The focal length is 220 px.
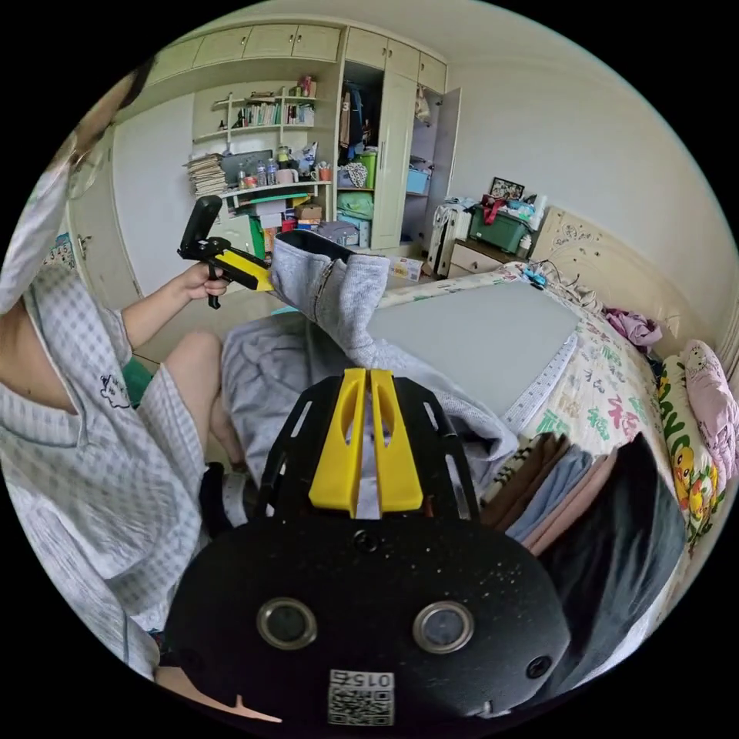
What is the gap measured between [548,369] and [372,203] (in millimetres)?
2361

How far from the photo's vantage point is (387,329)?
583 millimetres

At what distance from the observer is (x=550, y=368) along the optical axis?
0.543 meters

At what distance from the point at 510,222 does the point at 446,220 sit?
591mm

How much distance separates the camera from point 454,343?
0.562 meters

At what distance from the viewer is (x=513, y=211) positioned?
4.190 feet

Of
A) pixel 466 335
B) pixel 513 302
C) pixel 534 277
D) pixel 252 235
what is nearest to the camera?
pixel 466 335

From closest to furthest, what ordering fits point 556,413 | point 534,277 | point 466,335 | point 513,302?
point 556,413 < point 466,335 < point 513,302 < point 534,277

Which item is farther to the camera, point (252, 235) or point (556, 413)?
point (252, 235)

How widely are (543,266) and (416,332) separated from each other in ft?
5.070

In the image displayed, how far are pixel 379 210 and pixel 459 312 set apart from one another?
2.080 m

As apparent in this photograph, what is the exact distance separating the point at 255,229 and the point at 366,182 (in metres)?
1.225

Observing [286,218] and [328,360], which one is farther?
[286,218]

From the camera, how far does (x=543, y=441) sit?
0.327 m

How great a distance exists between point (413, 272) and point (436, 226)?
0.536 metres

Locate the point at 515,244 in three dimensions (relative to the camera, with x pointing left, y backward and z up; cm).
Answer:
(-128.9, -146.3, 117.0)

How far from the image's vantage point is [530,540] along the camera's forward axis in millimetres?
181

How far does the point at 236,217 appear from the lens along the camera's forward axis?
139.4 cm

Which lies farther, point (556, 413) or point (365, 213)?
point (365, 213)

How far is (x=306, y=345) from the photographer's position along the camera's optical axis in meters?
0.487

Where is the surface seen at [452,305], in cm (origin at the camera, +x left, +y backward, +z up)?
(-30.3, -74.1, 26.3)

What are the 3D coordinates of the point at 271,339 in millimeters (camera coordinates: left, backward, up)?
(240, -498, 91)

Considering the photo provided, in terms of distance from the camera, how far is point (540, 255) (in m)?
1.423
